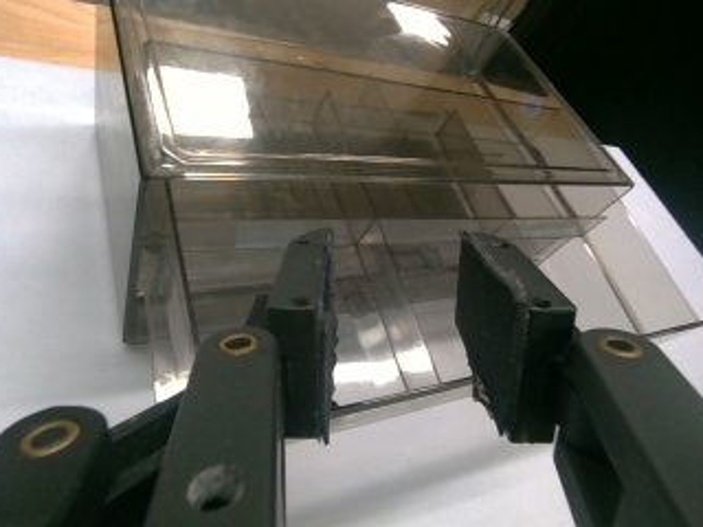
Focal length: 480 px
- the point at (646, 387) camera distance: 6 cm
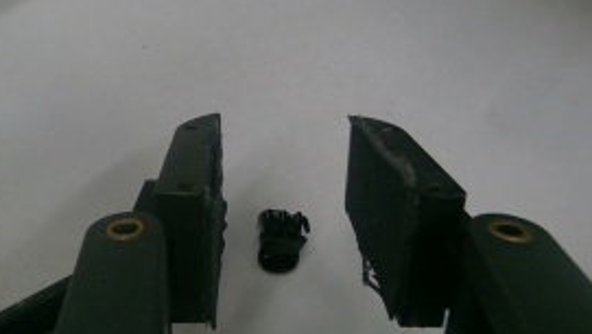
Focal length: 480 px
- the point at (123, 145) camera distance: 13 cm
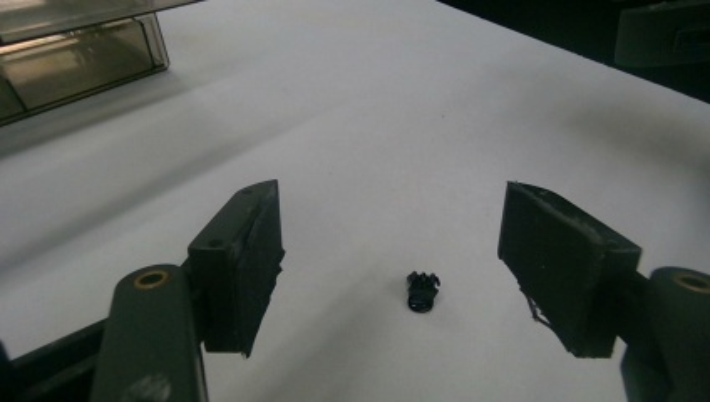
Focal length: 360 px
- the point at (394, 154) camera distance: 21 cm
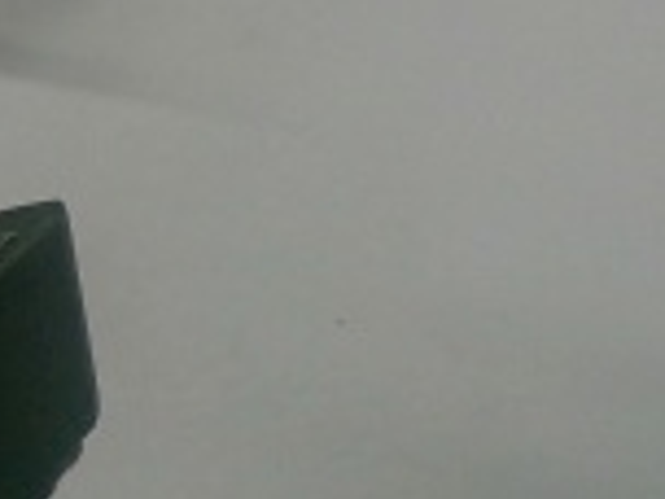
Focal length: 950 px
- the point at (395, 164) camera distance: 23 cm
